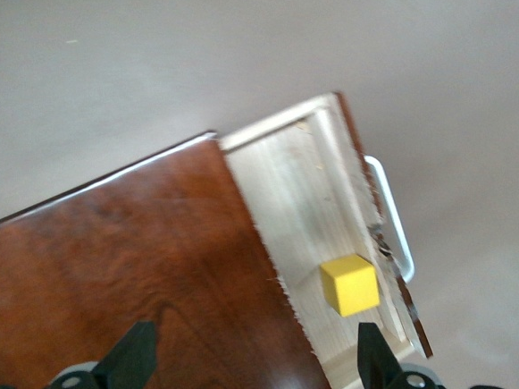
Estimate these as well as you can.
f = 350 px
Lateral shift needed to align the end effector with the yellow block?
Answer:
right 87 millimetres
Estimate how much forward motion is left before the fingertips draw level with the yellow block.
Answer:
215 millimetres
